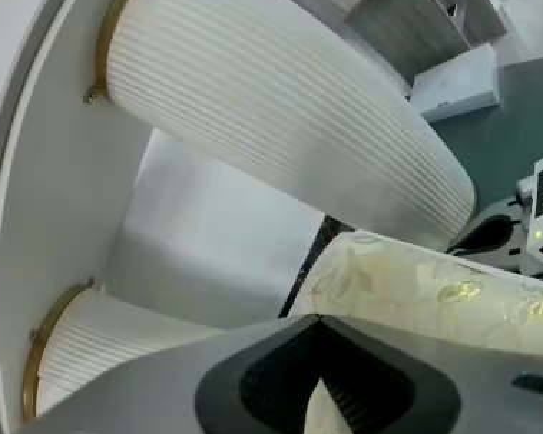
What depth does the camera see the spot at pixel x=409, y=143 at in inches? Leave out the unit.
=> 11.2
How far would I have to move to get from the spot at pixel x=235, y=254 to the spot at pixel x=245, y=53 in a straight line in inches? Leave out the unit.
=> 25.9
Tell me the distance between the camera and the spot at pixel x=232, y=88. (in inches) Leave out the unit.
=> 9.2
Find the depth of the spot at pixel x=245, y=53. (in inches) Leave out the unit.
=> 8.4
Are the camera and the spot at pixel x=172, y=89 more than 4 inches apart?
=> Yes
